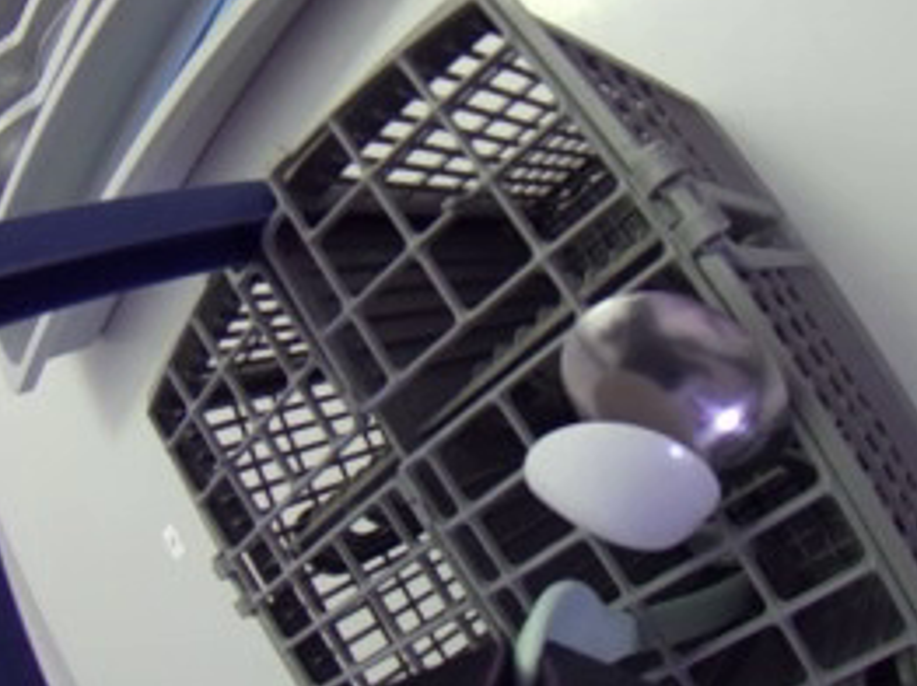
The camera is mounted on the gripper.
longest dimension the white oval spoon bowl near 624,484
=> 2.6 centimeters.
From where this photo was taken, how far away is the shiny metal spoon bowl near 673,358?
=> 10.5 centimeters.
Along the viewing direction, how far away is the white oval spoon bowl near 624,484?
=> 10.7 centimeters.
